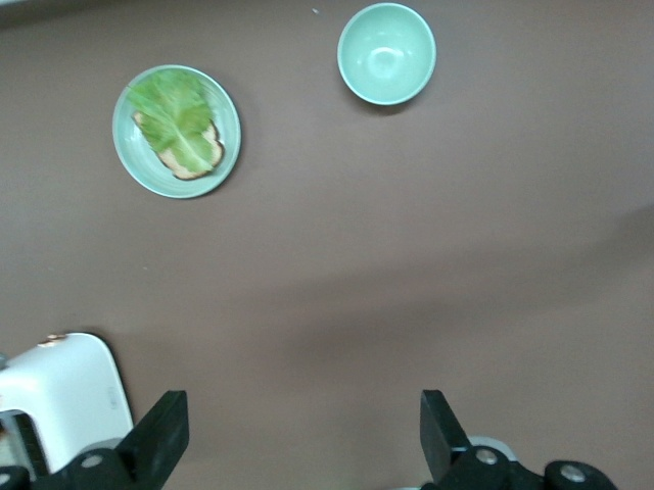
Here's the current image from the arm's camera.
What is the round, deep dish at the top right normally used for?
It is a bowl, normally used for holding or serving food such as soup or cereal.
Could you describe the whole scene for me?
Looking down on a plain brownish-grey surface, there is a pale green plate with a slice of bread topped by a leaf of lettuce, and an empty bowl of a similar colour. A white, rounded appliance sits at the lower left. Two black gripper parts reach in from the bottom edge.
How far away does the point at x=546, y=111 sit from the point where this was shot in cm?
59.7
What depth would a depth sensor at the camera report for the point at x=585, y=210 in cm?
61.8
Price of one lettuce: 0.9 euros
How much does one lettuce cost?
One lettuce costs 0.9 euros.
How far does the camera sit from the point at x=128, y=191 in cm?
65.0
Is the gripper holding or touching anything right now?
No, the black gripper fingers look empty and aren't holding anything.
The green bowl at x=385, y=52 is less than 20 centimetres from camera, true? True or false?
false
